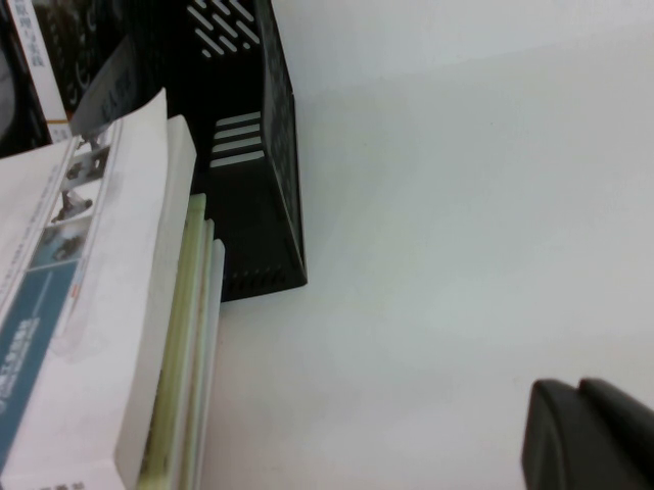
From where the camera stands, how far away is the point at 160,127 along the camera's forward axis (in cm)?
29.0

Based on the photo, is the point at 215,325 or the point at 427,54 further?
the point at 427,54

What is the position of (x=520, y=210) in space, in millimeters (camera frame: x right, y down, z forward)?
(127, -31, 403)

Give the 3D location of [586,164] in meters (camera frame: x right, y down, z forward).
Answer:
(0.178, -0.064, 0.427)

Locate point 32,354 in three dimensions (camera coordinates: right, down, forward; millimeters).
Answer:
(-96, 32, 206)

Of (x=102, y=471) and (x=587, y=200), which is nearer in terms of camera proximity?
(x=102, y=471)

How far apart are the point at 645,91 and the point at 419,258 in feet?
0.812

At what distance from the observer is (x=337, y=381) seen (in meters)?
0.329

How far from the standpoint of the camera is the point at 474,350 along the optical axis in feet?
1.073

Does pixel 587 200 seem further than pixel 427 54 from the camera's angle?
No

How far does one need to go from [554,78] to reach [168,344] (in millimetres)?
416

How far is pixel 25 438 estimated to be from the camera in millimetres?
181

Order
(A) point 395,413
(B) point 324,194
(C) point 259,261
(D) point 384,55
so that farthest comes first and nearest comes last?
1. (D) point 384,55
2. (B) point 324,194
3. (C) point 259,261
4. (A) point 395,413

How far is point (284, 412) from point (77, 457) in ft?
0.512

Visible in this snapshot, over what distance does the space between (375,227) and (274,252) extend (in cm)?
8.3

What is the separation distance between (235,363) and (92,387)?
163mm

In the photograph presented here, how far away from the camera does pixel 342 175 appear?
1.551ft

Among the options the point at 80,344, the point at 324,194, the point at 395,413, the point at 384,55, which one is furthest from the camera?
the point at 384,55

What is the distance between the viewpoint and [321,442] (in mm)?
303

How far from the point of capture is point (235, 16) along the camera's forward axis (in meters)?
0.514

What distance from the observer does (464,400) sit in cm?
30.6

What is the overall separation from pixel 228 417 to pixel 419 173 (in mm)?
230

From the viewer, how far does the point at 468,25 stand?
1.838ft
